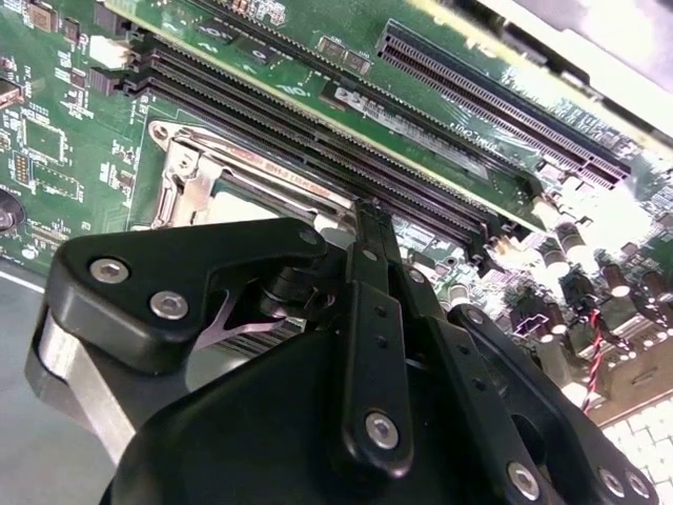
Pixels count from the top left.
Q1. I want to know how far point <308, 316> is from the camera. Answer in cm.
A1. 11.6 cm.

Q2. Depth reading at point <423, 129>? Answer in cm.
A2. 13.0 cm.

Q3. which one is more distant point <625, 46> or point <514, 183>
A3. Point <514, 183>.

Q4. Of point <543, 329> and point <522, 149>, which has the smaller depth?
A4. Point <522, 149>.

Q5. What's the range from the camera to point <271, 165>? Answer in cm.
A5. 15.6 cm.

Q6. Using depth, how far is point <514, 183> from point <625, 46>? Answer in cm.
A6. 8.2 cm.

